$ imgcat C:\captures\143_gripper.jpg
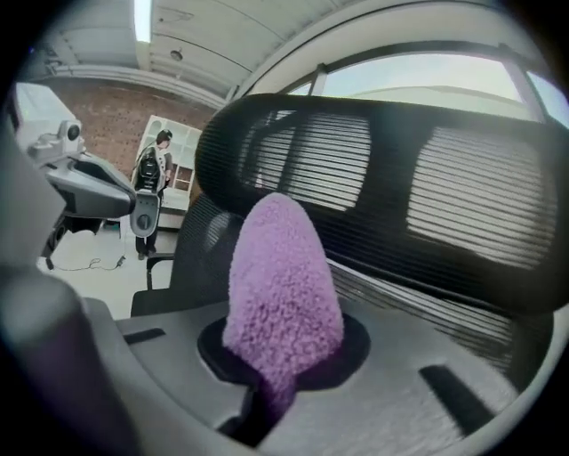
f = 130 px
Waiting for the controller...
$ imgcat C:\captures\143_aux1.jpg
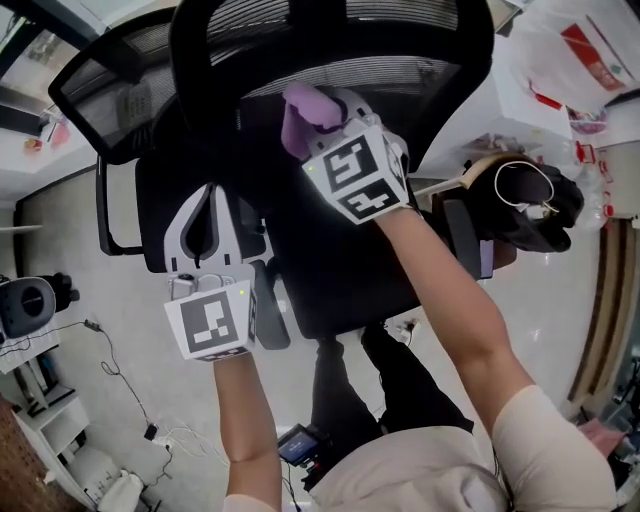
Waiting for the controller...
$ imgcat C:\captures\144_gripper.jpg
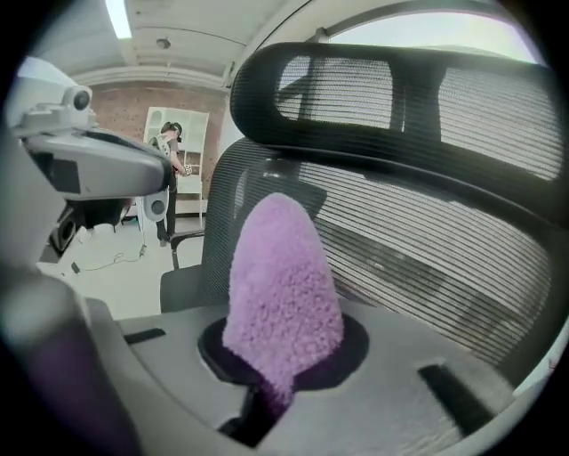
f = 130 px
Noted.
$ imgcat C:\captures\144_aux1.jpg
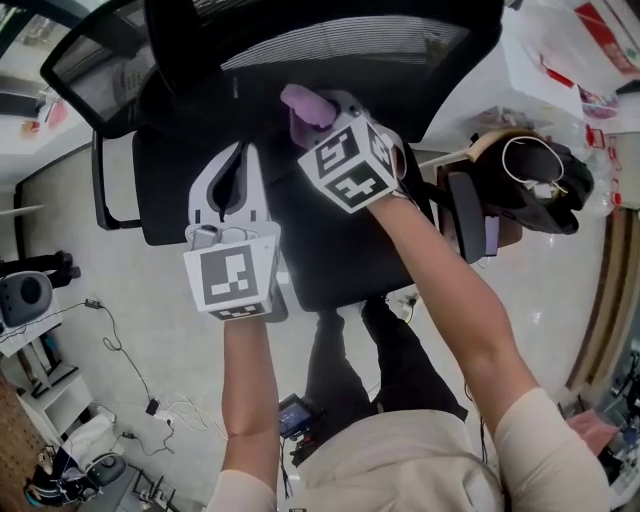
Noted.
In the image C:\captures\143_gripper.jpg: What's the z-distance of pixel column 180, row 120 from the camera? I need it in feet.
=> About 5.6 feet.
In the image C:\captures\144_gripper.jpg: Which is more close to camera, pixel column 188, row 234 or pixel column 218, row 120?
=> Pixel column 188, row 234.
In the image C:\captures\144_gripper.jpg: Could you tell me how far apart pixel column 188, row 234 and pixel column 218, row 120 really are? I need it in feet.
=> About 8.8 feet.
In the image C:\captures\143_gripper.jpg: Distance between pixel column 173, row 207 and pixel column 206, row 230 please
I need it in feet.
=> About 7.4 feet.
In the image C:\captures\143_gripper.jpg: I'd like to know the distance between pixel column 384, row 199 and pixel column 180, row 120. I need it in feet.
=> About 10.5 feet.
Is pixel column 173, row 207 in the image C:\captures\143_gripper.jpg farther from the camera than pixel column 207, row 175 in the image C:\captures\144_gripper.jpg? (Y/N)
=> N.
